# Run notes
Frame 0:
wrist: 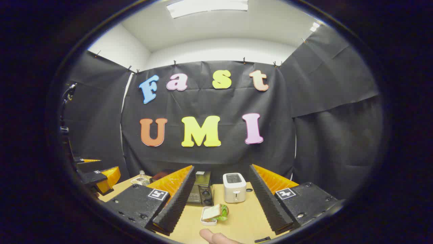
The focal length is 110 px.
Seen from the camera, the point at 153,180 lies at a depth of 0.459 metres.
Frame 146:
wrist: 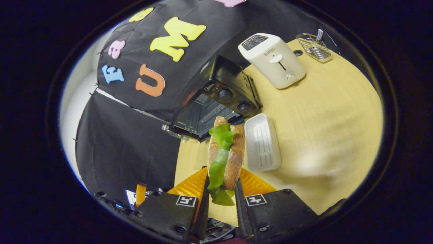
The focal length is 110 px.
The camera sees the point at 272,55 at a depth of 0.185 metres.
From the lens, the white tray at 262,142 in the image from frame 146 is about 0.253 metres away.
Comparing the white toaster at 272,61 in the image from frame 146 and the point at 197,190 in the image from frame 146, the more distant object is the white toaster at 272,61 in the image from frame 146.
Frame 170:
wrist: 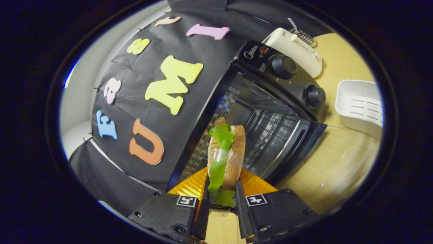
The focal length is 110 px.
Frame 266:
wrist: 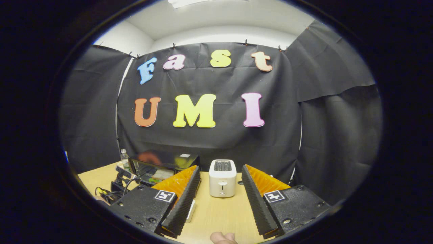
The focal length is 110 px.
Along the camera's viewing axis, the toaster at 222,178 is 0.410 metres out.
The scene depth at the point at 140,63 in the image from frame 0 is 1.401 metres.
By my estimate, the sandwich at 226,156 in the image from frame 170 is 0.104 metres from the camera.
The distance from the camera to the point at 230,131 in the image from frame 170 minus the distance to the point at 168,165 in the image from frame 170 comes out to -0.524 metres.
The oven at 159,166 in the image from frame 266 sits 0.385 metres from the camera.
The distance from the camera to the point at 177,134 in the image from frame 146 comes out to 0.495 metres.
